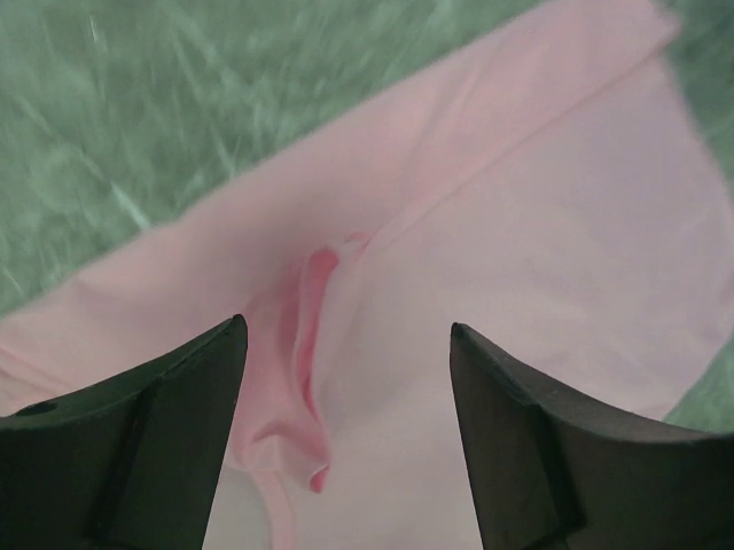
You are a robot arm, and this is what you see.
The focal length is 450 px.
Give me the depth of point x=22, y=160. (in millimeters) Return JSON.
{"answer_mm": 232}

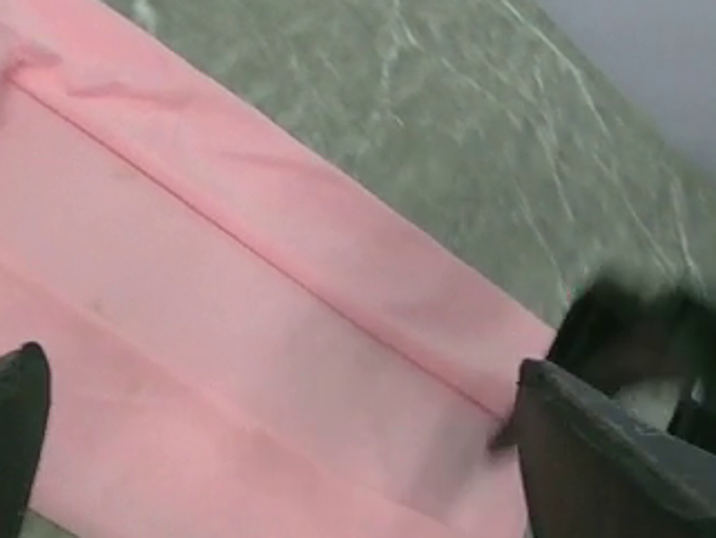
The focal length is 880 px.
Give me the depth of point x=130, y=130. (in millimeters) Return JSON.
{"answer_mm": 480}

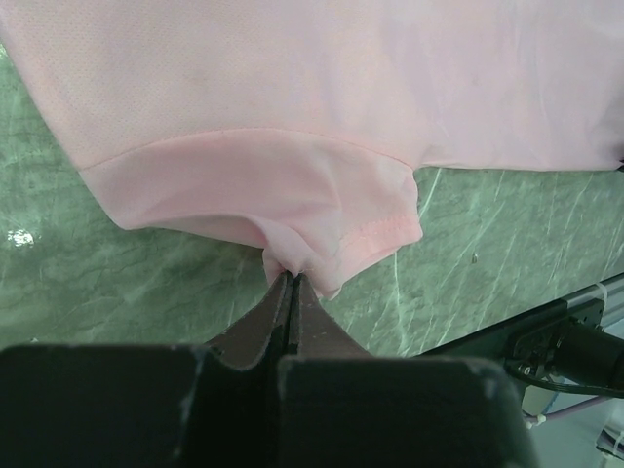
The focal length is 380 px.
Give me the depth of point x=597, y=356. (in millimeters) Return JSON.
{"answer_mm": 378}

